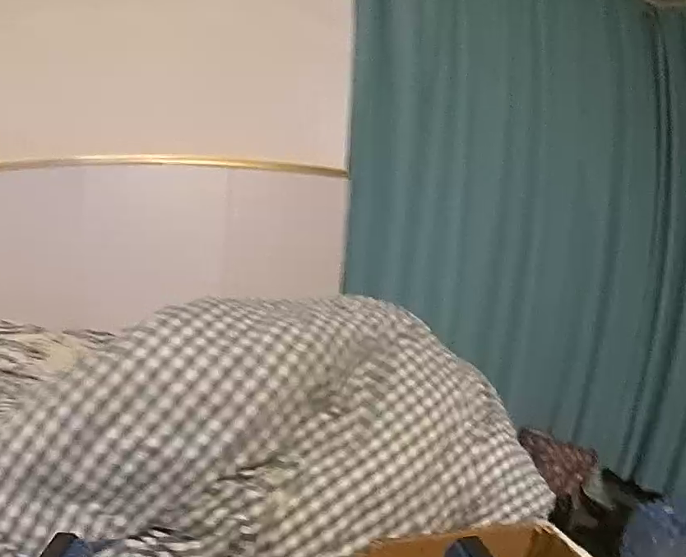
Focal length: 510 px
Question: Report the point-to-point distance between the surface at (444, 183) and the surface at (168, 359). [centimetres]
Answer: About 129.5 cm.

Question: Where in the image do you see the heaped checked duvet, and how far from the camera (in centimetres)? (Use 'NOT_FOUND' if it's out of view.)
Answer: (163, 433), 47.0 cm

